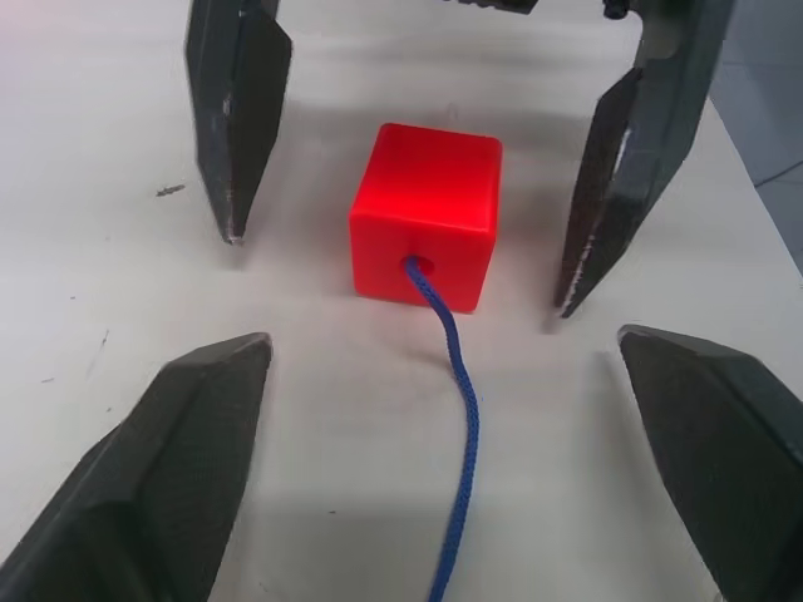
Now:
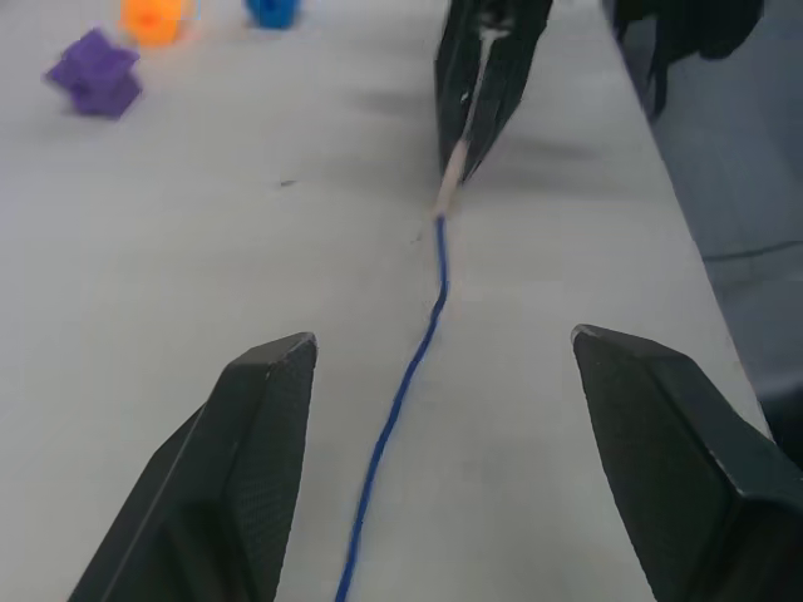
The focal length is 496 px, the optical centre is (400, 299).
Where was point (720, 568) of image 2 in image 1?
on the gripper
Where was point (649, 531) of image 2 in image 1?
on the gripper
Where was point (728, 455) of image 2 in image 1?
on the gripper
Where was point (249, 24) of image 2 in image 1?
out of view
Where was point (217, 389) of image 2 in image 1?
on the gripper
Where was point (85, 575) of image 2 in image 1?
on the gripper
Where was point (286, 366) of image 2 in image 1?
on the gripper
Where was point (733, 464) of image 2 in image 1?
on the gripper
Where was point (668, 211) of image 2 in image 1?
[743, 210]
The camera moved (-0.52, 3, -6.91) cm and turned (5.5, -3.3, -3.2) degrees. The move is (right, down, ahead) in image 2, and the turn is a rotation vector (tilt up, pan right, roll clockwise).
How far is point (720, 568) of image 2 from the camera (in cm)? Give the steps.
In image 1: it moves with the camera, so can't triangulate
Depth by eye: about 5.8 cm
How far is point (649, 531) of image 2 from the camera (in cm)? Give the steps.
In image 1: it moves with the camera, so can't triangulate
Depth by eye: about 7.0 cm
